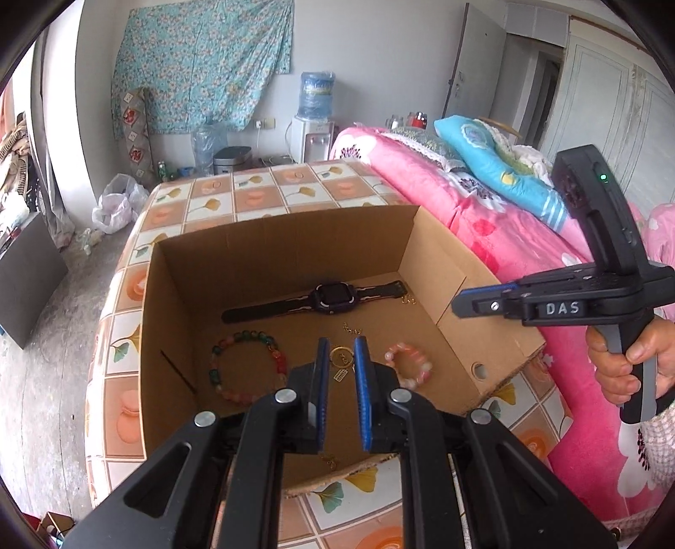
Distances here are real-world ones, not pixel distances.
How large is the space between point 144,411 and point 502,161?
90.9 cm

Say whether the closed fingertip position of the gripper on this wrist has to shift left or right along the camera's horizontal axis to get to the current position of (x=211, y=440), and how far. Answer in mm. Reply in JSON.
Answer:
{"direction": "left", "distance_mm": 34}

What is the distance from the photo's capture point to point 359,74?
1.577 m

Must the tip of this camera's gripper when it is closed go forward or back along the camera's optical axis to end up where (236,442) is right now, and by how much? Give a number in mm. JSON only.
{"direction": "back", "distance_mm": 70}

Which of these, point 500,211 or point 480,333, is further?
point 500,211

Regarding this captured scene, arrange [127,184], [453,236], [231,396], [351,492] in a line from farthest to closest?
[127,184]
[453,236]
[231,396]
[351,492]

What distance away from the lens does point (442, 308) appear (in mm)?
297

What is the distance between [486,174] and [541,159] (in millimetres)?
439

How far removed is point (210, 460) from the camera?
0.165 feet

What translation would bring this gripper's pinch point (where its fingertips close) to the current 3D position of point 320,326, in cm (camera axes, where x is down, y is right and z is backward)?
(1.4, -1.9, -16.5)

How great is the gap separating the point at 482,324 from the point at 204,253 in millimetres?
293

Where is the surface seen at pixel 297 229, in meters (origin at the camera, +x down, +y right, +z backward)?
(-0.057, -0.042, -0.264)

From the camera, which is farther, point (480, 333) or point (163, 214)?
point (163, 214)

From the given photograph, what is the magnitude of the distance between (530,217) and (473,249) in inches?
11.83

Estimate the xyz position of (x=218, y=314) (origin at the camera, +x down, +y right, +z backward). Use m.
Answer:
(0.036, -0.142, -0.287)

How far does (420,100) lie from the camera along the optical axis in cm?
187.1

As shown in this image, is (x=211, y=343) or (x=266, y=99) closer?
(x=211, y=343)

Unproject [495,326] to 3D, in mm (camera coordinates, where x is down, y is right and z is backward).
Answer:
(42, 157, -221)

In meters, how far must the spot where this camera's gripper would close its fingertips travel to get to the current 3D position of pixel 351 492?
0.152

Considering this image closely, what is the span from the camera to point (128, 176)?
1.163m

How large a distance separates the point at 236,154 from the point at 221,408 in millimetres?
1669

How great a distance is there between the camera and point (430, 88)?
178.5 centimetres

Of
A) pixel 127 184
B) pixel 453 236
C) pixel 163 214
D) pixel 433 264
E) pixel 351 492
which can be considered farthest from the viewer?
pixel 127 184

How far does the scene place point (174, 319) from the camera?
0.707 ft

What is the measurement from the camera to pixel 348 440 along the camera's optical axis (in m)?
0.209

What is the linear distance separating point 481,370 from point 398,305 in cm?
13.6

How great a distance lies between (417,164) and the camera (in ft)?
2.007
